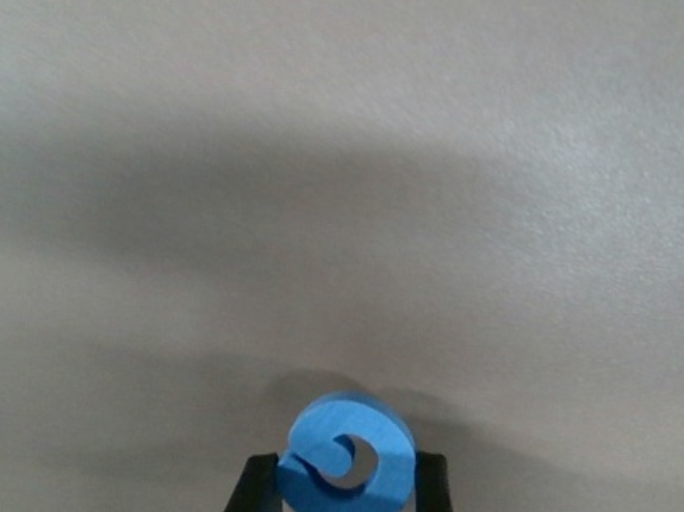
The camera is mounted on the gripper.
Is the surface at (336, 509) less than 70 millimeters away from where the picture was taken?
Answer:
Nope.
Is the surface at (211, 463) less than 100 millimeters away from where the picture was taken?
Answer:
Nope.
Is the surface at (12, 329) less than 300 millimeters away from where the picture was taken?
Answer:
Yep.
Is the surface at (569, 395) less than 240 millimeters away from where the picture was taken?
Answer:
Yep.
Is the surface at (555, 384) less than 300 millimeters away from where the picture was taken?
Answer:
Yep.
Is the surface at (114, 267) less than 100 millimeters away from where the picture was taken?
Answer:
Nope.
